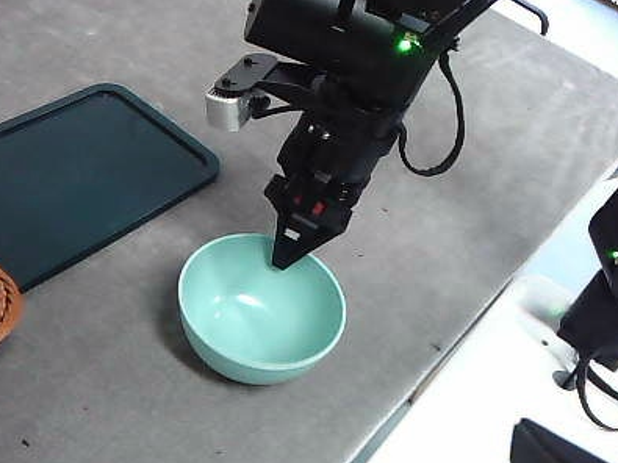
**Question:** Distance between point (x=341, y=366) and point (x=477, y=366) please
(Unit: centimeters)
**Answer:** 11.4

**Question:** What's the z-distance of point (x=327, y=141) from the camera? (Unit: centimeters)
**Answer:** 46.2

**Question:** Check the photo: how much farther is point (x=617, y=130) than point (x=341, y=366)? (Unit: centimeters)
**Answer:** 37.7

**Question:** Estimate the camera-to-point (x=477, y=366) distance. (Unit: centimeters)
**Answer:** 57.4

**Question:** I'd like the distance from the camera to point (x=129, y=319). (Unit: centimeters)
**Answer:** 51.6

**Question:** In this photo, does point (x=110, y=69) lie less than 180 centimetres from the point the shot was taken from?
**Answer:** Yep

